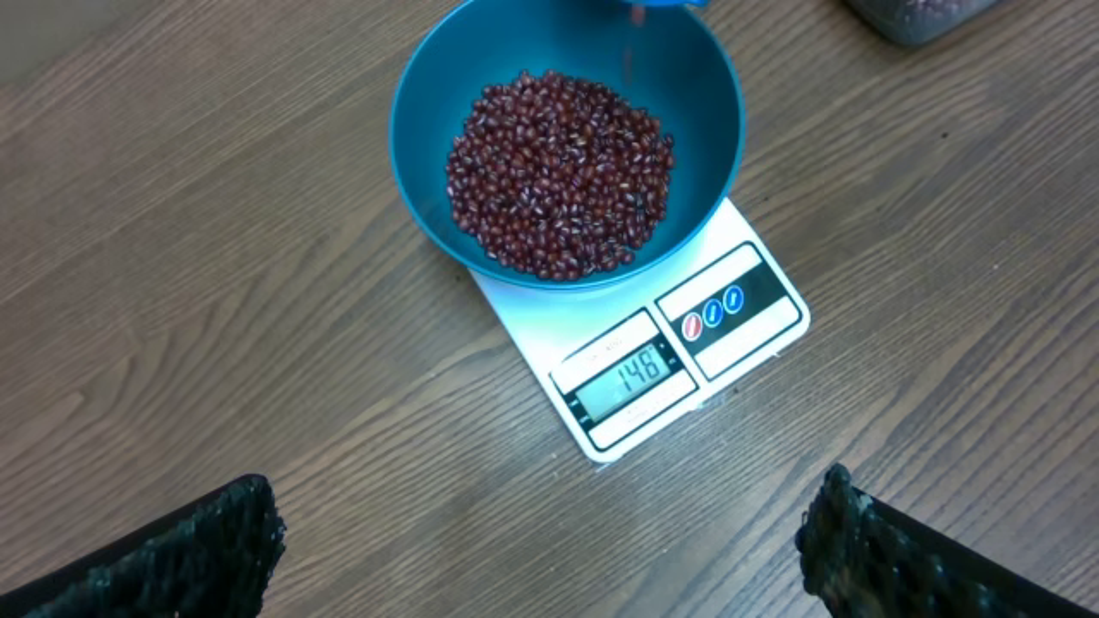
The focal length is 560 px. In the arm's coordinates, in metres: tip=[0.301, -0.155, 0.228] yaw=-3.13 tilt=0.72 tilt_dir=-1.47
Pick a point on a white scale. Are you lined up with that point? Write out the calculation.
White scale: at (636, 345)
Spot straight below the gripper: (578, 475)
Offset right in the picture ≈ 0.033 m
Offset up in the picture ≈ 0.073 m
Picture right, in the arm's axes = (cos(yaw), sin(yaw)) = (cos(-3.13), sin(-3.13)) = (-1.000, -0.012)
Picture up, in the arm's axes = (-sin(yaw), cos(yaw)) = (0.012, -1.000)
Move = offset right * picture right + offset up * picture up = 0.033 * (-1.000, -0.012) + 0.073 * (0.012, -1.000) = (-0.032, -0.073) m
Goal = tip + move = (0.301, -0.155) + (-0.032, -0.073) = (0.269, -0.228) m
Length of the move = sqrt((-0.032)^2 + (-0.073)^2) = 0.080 m
Lined up (within 0.02 m)? 0.080 >= 0.02, so no
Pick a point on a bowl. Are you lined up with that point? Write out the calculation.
Bowl: at (502, 36)
Spot straight below the gripper: (578, 475)
Offset right in the picture ≈ -0.039 m
Offset up in the picture ≈ 0.230 m
Picture right, in the arm's axes = (cos(yaw), sin(yaw)) = (cos(-3.13), sin(-3.13)) = (-1.000, -0.012)
Picture up, in the arm's axes = (-sin(yaw), cos(yaw)) = (0.012, -1.000)
Move = offset right * picture right + offset up * picture up = -0.039 * (-1.000, -0.012) + 0.230 * (0.012, -1.000) = (0.042, -0.230) m
Goal = tip + move = (0.301, -0.155) + (0.042, -0.230) = (0.343, -0.385) m
Length of the move = sqrt(0.042^2 + (-0.230)^2) = 0.234 m
Lined up (within 0.02 m)? 0.234 >= 0.02, so no
